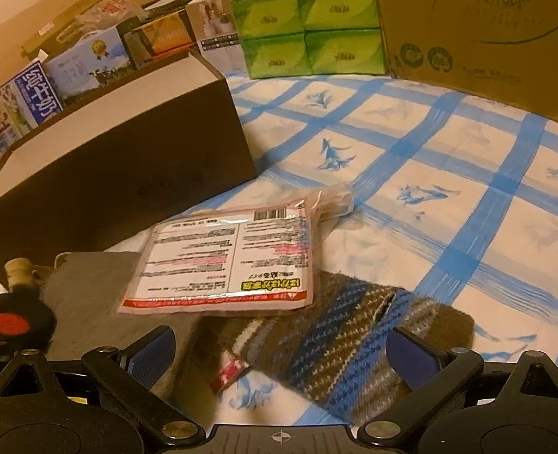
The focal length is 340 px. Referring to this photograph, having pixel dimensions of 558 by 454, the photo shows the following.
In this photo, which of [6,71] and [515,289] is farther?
[6,71]

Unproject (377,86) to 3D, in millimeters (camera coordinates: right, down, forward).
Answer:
(141, -204, 456)

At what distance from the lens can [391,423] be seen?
5.7 centimetres

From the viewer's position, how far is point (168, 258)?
25.6 centimetres

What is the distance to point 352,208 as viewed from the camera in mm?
289

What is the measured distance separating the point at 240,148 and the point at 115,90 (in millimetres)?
275

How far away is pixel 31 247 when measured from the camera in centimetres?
30.5

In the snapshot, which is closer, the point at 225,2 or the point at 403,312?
the point at 403,312

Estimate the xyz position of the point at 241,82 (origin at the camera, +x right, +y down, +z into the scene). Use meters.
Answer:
(-0.072, -0.276, 0.619)

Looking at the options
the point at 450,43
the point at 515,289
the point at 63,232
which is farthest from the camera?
the point at 450,43

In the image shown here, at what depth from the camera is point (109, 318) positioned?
0.215 meters

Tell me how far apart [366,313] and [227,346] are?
0.088 metres

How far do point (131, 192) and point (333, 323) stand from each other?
9.36 inches

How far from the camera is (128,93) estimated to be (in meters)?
0.471

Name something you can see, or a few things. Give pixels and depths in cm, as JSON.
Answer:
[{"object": "grey cloth", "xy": [92, 292], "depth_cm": 24.2}, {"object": "large cardboard box", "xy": [512, 20], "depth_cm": 28.4}, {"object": "striped knitted sock", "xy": [351, 343], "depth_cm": 18.7}, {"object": "blue-checked bedspread", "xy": [466, 185], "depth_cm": 28.2}, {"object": "flat plastic packet", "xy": [226, 264], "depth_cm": 24.2}]

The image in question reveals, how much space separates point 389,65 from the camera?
1.604ft

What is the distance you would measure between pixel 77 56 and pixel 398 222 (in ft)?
2.995

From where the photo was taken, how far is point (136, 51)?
0.756 metres
